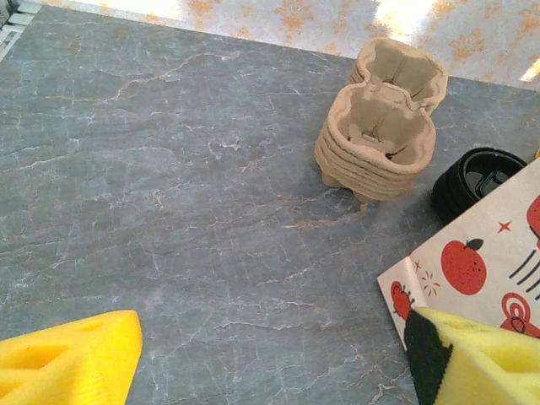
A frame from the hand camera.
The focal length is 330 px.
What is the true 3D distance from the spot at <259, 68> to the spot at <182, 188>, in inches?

9.0

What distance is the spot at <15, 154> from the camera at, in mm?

340

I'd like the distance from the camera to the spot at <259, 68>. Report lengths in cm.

47.4

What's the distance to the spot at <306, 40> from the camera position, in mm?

531

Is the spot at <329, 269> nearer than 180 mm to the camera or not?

No

